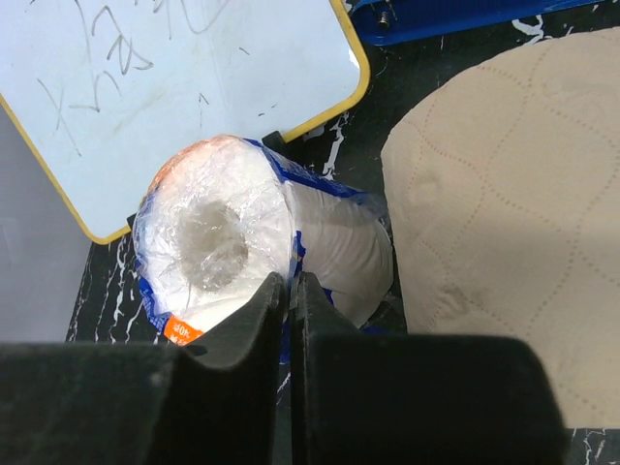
quick q: point (421, 287) under 20 centimetres from the cam? (Y/N) Answer: Y
Tell which is farther away: point (284, 88) or point (256, 231). Answer: Point (284, 88)
Quick one: depth of point (560, 101) in centimeters? Answer: Approximately 10.6 centimetres
How far does the camera sit from point (371, 114) in centimeters? Answer: Approximately 25.8 centimetres
Quick one: point (526, 403) or point (230, 53), which is farther out from the camera? Answer: Point (230, 53)
